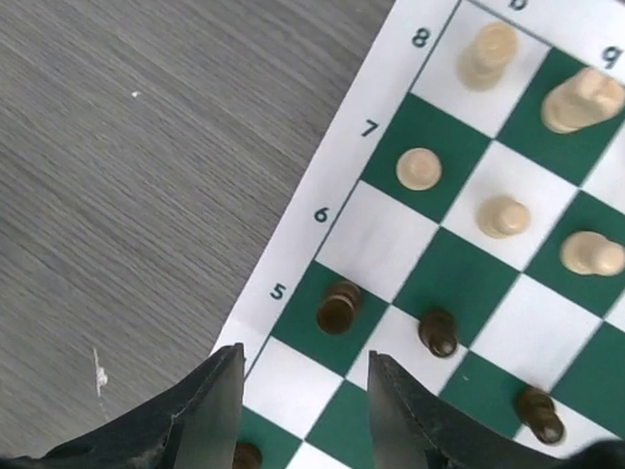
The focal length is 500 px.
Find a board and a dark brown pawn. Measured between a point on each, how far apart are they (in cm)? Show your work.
Board: pixel (548, 328), depth ≈ 19.8 cm
Dark brown pawn: pixel (534, 405), depth ≈ 19.4 cm
Offset across the image ≈ 3.1 cm
Depth offset = 19.8 − 19.4 = 0.4 cm
Total distance = √(offset across the image² + depth offset²) = √(3.1² + 0.4²) = 3.1 cm
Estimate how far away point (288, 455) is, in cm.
22.7
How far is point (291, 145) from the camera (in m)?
0.199
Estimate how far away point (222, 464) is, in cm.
12.0
